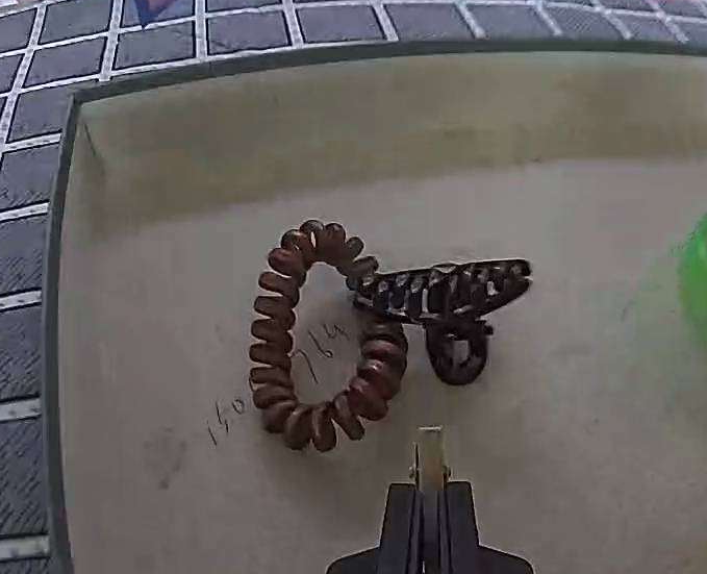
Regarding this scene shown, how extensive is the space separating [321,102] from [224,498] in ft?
0.438

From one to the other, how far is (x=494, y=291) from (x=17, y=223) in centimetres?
16.1

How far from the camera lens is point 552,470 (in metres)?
0.151

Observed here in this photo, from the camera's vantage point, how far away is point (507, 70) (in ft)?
0.737

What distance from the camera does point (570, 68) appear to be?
0.229 meters

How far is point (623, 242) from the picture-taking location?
0.202 metres

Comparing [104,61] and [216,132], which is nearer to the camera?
[216,132]

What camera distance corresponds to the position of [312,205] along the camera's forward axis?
20.5 cm

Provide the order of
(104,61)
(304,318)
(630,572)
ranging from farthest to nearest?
(104,61), (304,318), (630,572)

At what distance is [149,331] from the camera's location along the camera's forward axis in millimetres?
173

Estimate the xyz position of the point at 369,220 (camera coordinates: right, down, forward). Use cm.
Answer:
(0.5, -2.1, 20.2)

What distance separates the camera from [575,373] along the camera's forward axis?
6.67 inches

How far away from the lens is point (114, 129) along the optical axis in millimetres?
201

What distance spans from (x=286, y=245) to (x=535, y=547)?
0.098 m

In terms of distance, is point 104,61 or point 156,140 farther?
point 104,61

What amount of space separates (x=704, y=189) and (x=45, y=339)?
233mm

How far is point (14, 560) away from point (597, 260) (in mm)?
191

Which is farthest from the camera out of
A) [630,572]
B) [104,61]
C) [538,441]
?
[104,61]

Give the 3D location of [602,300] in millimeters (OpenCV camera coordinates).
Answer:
(76, 4, 186)

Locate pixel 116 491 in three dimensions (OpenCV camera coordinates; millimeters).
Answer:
(-58, 48, 142)

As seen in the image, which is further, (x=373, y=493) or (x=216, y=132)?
(x=216, y=132)

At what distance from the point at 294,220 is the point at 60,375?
0.300 ft

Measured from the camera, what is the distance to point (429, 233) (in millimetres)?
199
